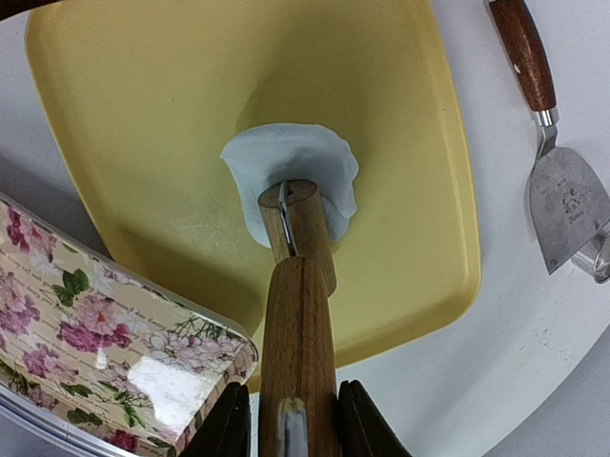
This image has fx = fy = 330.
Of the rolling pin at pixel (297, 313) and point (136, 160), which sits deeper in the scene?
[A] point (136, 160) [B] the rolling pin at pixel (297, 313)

A

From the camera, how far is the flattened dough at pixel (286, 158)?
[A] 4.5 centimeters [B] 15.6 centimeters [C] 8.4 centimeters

B

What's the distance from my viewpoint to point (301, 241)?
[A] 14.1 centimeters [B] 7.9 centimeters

A

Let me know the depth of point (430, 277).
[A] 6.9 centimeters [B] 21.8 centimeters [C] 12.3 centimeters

B

